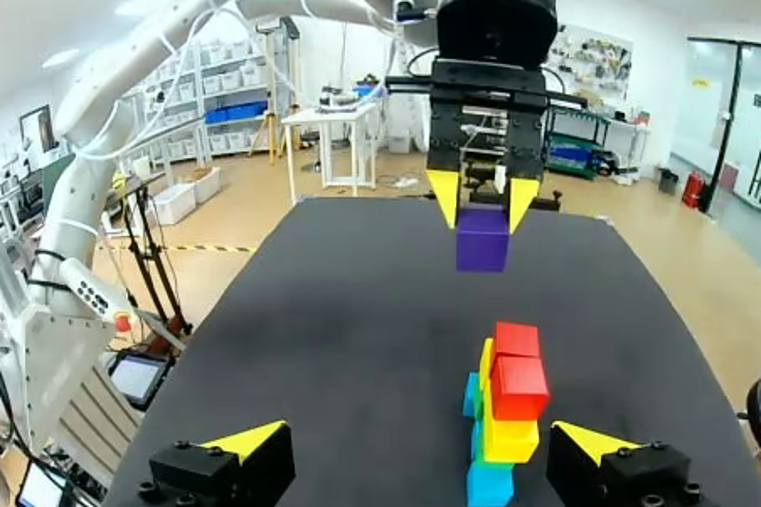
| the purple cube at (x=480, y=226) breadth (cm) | 2.9 |
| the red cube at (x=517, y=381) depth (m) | 0.207 |
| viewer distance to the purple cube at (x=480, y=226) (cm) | 20.9 |
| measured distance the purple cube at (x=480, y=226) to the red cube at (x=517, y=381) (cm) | 9.6 |
